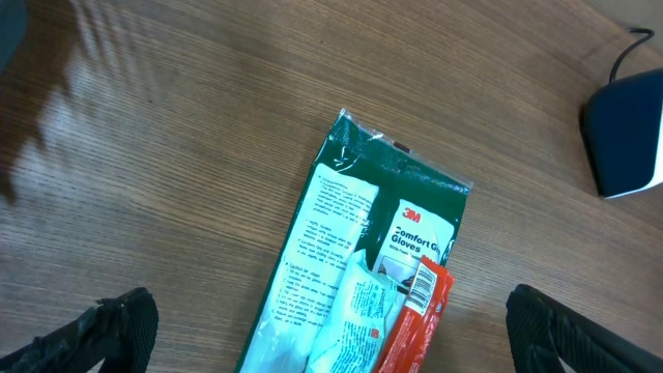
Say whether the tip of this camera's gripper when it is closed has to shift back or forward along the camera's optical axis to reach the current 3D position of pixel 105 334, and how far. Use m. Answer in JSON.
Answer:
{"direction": "back", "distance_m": 0.023}

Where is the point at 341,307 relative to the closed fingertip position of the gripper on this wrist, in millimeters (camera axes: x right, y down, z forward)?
(7, 46, 129)

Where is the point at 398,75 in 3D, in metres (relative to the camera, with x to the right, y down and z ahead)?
(0.059, -0.101, 0.301)

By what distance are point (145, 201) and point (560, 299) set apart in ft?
1.247

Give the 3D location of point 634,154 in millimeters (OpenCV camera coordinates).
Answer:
(295, -32, 325)

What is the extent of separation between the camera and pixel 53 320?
0.197 m

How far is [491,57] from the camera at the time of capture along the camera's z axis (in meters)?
0.341

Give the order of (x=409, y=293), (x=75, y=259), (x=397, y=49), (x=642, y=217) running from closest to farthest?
(x=75, y=259) < (x=409, y=293) < (x=397, y=49) < (x=642, y=217)

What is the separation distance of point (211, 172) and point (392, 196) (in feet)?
0.448

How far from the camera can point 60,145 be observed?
0.689ft

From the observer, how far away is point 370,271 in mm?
239

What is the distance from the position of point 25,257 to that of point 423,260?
0.860ft

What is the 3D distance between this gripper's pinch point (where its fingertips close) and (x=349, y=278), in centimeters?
14.0

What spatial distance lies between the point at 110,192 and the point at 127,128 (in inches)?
1.72

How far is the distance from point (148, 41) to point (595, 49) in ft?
1.570

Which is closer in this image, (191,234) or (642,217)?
(191,234)

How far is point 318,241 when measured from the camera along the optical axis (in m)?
0.242

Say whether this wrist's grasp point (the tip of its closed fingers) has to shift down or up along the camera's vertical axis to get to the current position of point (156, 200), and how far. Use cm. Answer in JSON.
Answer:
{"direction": "up", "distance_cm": 2.5}

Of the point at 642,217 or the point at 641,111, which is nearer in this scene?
the point at 641,111

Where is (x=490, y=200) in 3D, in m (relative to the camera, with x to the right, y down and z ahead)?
(0.149, 0.012, 0.316)

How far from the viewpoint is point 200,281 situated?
0.226m

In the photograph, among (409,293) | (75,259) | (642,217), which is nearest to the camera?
(75,259)

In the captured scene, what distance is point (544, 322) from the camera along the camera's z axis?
7.7cm

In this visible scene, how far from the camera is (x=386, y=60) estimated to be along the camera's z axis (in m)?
0.299

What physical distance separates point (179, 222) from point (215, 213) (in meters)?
0.024

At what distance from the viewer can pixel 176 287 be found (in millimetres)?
221
